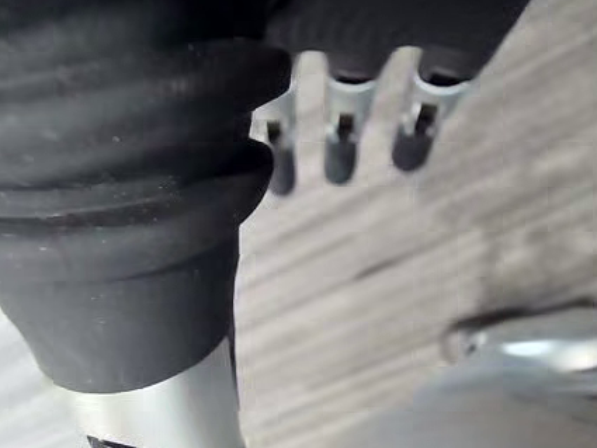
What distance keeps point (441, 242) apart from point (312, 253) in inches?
6.28

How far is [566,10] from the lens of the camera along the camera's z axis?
0.481 m

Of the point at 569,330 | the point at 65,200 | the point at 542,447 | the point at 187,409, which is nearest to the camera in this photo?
the point at 65,200

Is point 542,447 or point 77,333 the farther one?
point 542,447

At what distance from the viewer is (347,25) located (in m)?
0.075

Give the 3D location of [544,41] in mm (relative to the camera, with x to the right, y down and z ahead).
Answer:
(287, -214, 484)

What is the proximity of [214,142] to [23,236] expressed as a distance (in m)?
0.027

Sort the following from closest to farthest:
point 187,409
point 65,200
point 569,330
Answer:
point 65,200, point 187,409, point 569,330

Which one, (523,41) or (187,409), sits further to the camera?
(523,41)

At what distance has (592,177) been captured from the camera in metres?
0.450

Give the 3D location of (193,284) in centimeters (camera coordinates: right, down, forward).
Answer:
(-1.6, 0.9, 6.5)

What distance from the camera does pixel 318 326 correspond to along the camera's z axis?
1.736 ft

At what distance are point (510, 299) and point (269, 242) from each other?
299 millimetres

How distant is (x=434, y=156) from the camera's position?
1.661 ft

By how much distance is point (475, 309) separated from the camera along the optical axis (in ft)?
1.544

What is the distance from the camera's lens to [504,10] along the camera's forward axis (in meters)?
0.089

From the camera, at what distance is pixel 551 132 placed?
469mm

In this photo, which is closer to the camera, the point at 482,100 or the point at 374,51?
the point at 374,51

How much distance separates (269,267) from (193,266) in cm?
50.1

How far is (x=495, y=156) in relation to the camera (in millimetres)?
484

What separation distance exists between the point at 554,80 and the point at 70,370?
556 mm

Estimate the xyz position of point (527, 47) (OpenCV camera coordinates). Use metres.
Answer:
(0.270, -0.209, 0.489)

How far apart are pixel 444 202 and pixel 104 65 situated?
0.489 meters
